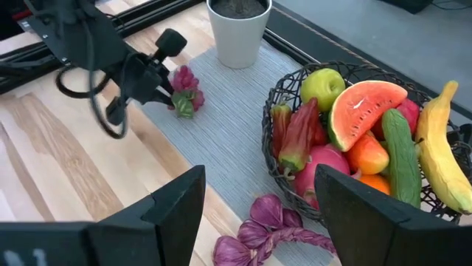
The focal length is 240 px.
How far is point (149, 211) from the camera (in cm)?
6.4
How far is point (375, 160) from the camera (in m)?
0.33
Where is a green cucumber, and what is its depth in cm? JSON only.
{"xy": [405, 174], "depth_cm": 31.9}
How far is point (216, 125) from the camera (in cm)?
48.7
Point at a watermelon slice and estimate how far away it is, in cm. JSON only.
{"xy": [372, 96], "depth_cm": 37.0}
